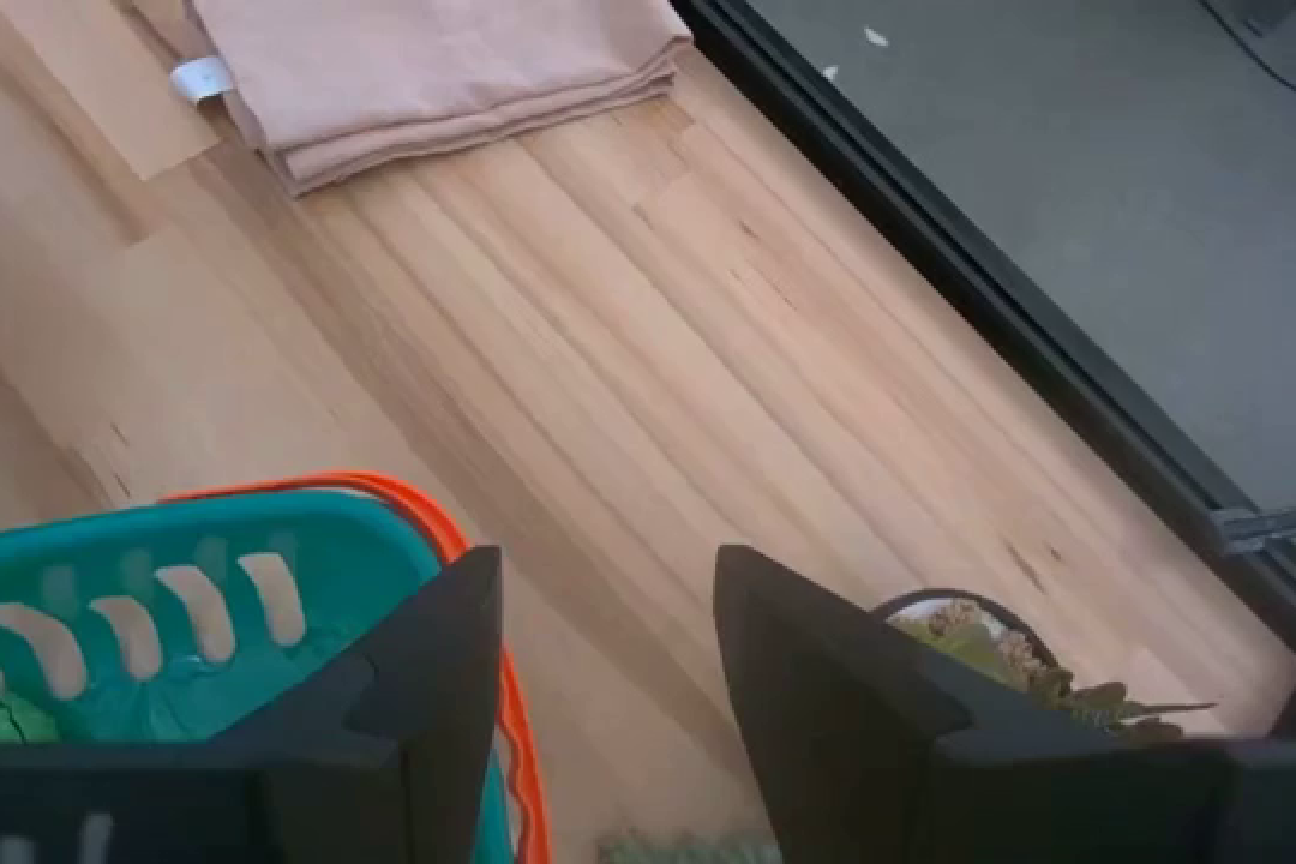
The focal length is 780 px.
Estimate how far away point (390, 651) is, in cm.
7.2
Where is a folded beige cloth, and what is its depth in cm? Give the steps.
Position in the image: (433, 70)
Endpoints: (226, 97), (651, 97)
Span in pixels = 651 - 226 = 425 px
Actual span ≈ 21.7 cm
Distance from the camera = focal length * actual span / span in pixels = 780 * 21.7 / 425 = 39.8 cm
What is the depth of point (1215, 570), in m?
0.389
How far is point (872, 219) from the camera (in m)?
0.423
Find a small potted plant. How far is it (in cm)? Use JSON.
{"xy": [985, 649], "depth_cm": 27.4}
